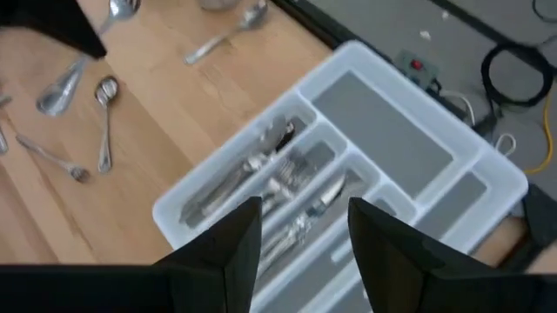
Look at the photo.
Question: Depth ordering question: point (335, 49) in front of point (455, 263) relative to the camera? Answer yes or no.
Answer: No.

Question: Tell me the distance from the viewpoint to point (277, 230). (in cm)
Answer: Estimated at 38.8 cm.

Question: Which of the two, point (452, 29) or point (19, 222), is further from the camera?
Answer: Farther: point (452, 29)

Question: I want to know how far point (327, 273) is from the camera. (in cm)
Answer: About 37.2 cm.

